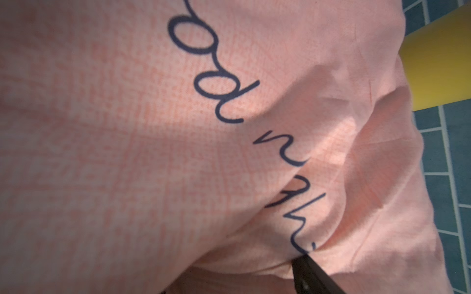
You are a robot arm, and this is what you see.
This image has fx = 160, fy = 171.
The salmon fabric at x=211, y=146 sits 56 mm from the gripper's fingertips.
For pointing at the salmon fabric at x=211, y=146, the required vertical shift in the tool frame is up.
